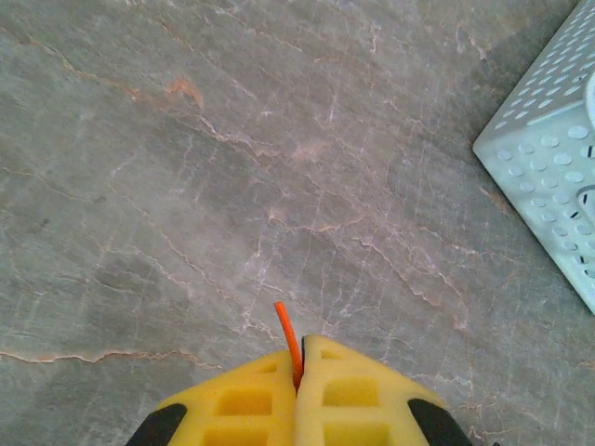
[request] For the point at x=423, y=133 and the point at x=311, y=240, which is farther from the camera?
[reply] point at x=423, y=133
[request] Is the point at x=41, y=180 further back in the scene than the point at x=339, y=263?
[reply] No
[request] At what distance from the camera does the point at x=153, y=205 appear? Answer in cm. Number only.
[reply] 17.6
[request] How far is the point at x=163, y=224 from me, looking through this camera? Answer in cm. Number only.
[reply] 17.7
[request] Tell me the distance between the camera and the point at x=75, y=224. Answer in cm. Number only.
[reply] 16.1
